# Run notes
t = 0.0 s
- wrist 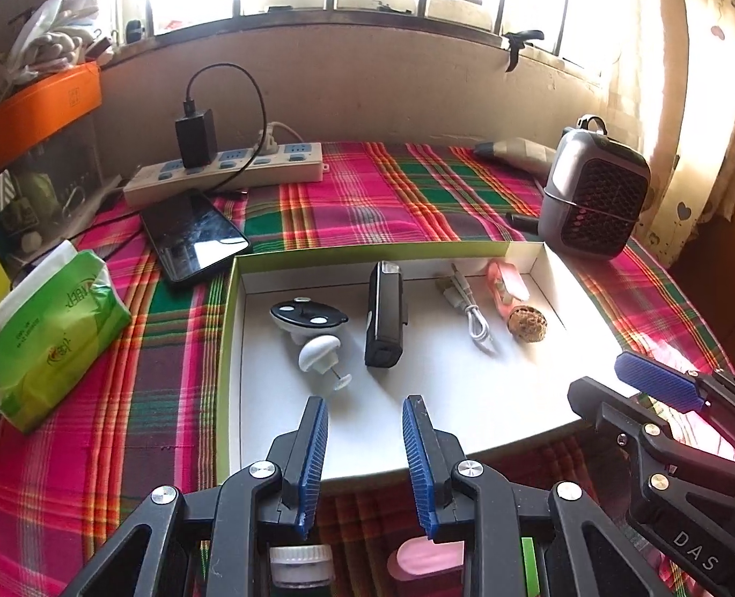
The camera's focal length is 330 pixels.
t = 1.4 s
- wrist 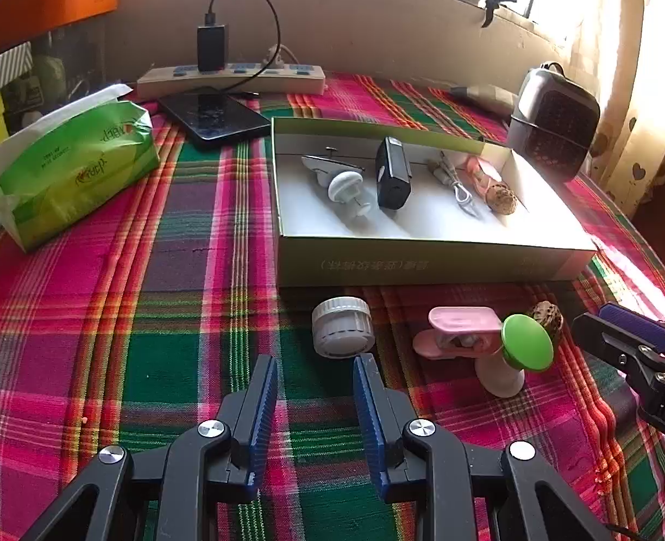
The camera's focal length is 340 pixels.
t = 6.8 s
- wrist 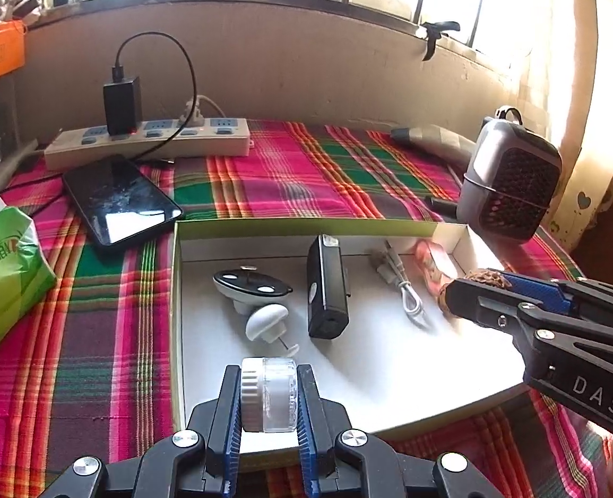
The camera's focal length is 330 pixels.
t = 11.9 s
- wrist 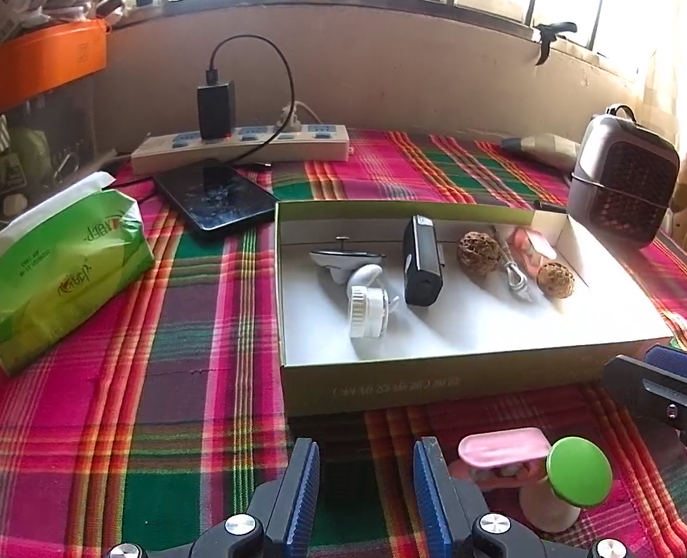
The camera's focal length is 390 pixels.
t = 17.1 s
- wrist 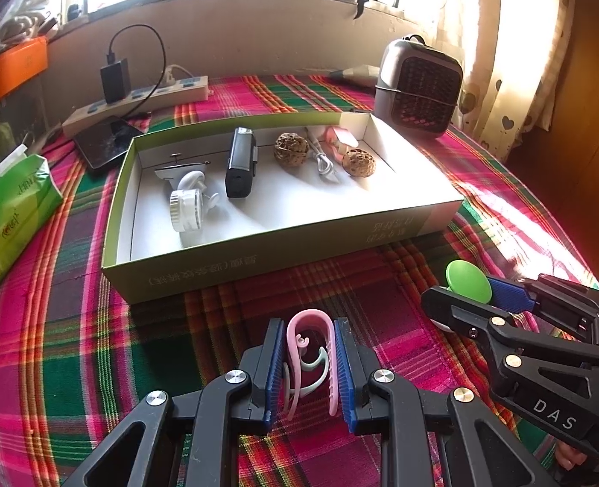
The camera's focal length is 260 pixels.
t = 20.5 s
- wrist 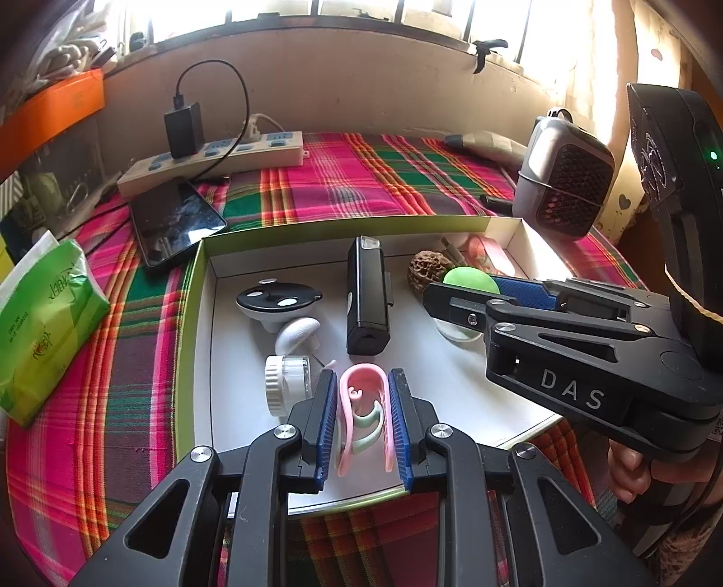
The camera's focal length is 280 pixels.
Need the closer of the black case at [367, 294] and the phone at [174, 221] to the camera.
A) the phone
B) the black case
B
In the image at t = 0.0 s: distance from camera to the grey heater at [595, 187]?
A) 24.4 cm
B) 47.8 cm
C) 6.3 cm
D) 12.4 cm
A
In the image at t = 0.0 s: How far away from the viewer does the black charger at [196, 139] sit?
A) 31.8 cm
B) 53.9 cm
A
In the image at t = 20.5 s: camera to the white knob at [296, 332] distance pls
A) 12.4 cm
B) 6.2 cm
A
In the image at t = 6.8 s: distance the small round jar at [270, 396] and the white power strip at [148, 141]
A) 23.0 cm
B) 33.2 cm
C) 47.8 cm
B
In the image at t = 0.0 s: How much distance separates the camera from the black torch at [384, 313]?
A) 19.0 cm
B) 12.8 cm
A
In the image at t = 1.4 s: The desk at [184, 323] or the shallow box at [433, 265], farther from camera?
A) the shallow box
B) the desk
A
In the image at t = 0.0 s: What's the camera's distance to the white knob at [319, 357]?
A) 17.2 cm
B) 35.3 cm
A
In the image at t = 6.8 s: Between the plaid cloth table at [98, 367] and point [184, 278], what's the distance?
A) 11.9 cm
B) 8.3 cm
B
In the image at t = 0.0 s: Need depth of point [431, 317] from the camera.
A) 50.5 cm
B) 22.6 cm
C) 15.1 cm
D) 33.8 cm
B
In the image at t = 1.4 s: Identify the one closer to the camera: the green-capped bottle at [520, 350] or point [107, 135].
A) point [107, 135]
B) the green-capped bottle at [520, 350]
B
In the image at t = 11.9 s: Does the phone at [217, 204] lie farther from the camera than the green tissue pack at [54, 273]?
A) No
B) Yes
B
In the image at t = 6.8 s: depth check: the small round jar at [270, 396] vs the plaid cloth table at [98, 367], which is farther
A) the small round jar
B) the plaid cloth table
B
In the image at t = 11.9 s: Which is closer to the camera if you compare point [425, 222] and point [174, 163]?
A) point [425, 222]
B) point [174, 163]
A
